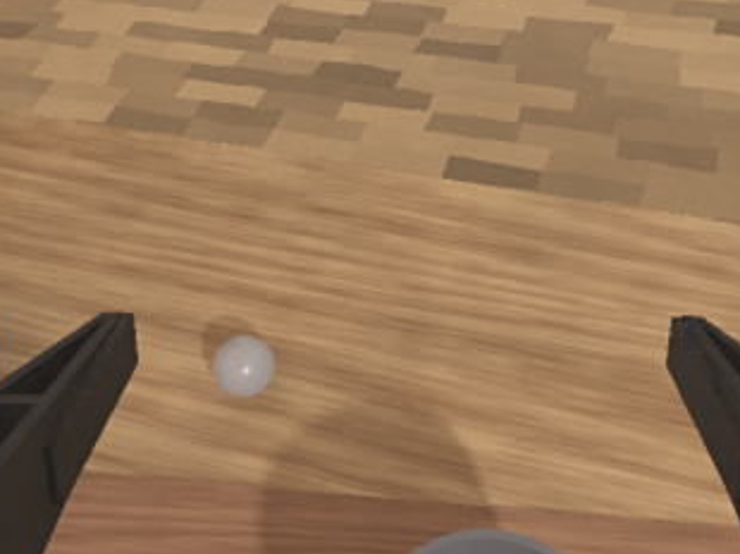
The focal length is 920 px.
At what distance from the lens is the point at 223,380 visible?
445 mm

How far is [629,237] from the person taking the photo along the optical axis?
482 millimetres

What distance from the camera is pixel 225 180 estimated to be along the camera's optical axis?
55.6 cm

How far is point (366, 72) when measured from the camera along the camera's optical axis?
1540 millimetres

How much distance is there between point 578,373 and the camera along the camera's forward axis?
0.440 metres

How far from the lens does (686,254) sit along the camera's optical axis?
1.542ft

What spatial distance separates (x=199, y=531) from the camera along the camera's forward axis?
1.388ft

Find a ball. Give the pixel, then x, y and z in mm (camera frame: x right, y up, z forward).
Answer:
(244, 366), at (-57, -41, 442)
